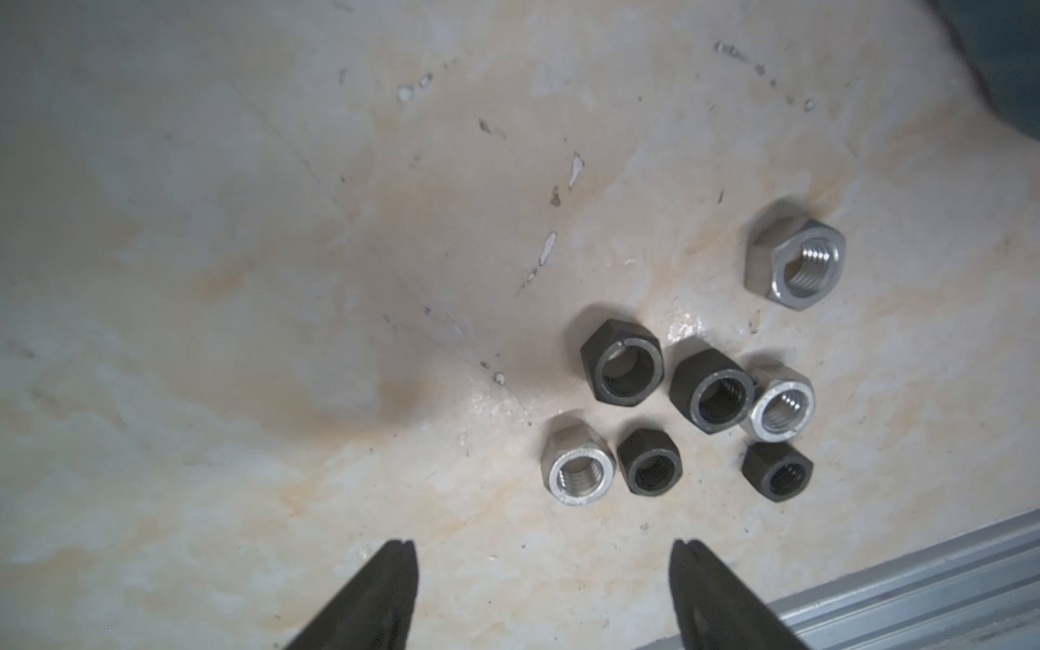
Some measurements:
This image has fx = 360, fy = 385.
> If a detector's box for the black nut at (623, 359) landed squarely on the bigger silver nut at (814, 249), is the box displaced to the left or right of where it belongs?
right
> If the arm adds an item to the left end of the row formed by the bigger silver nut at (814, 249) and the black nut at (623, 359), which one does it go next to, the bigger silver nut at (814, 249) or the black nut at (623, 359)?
the black nut
